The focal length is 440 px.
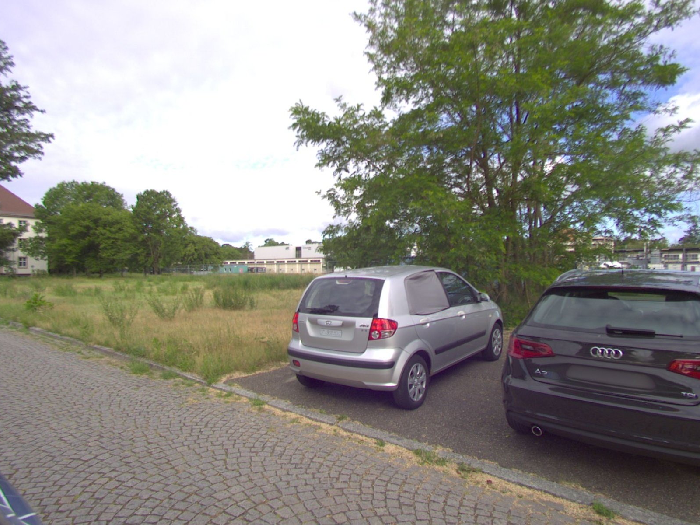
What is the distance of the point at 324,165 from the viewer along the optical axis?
9142 millimetres

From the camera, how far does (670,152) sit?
29.8ft

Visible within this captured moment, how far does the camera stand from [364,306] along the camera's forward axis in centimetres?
502

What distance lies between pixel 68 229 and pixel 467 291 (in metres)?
70.6

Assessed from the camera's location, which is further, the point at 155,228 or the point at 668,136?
the point at 155,228

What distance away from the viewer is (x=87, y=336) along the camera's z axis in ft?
29.9

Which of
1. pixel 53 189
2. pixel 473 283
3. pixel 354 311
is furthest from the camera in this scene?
pixel 53 189

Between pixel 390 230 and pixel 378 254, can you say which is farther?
pixel 390 230

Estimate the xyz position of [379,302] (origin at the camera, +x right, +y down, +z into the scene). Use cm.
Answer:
(34, 45, 497)

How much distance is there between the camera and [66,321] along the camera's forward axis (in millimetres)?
11148

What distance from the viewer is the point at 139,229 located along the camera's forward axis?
5621 cm

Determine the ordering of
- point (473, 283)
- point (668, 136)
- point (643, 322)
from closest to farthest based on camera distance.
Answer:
point (643, 322), point (473, 283), point (668, 136)

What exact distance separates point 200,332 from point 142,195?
52421 mm

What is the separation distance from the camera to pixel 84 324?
10.3 metres

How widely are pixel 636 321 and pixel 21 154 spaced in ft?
219

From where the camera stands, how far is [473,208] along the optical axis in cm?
900

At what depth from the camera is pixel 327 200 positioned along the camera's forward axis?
12665mm

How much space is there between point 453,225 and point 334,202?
369cm

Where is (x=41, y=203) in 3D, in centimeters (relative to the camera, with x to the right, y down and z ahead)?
(-5528, -1034, 7668)

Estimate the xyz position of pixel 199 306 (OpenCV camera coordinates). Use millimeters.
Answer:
(-4946, 1407, 14183)

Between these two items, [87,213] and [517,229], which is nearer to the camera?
[517,229]

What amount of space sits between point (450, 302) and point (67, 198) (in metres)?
89.0

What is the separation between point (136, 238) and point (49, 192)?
35808 mm
